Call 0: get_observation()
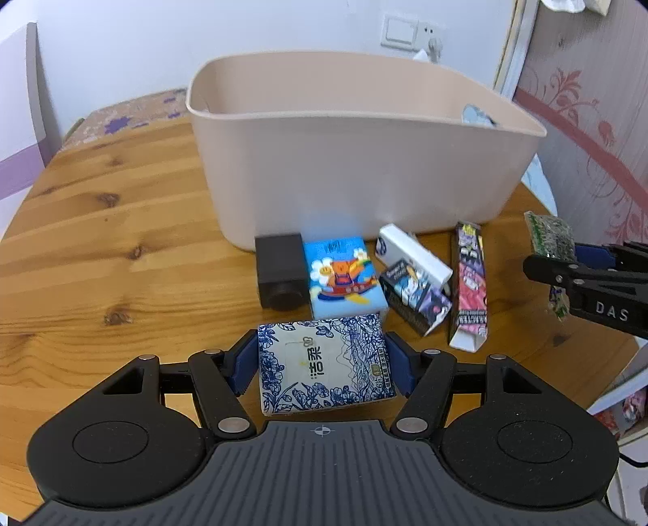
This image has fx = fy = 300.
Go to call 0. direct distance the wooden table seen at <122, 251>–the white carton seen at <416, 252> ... 24.5 cm
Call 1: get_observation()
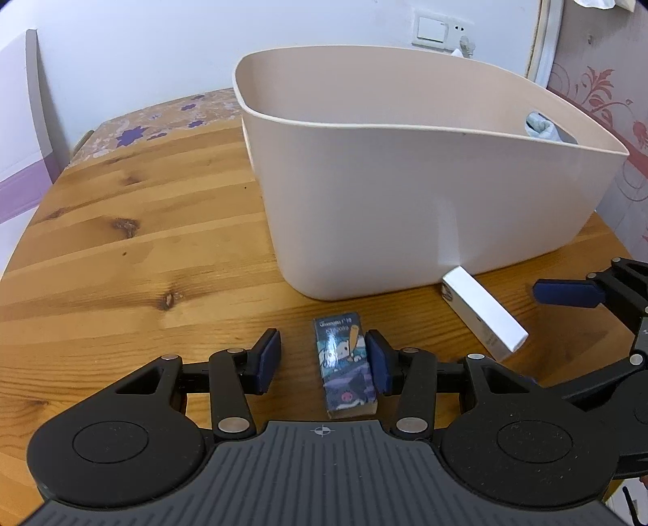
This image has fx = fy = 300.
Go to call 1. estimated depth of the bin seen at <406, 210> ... 12.2 cm
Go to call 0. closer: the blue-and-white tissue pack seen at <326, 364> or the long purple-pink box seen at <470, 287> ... the blue-and-white tissue pack
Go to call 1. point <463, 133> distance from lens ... 9.2 cm
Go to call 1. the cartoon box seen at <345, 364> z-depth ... 13.0 cm
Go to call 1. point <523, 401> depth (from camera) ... 6.0 cm
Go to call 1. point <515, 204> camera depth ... 13.1 cm
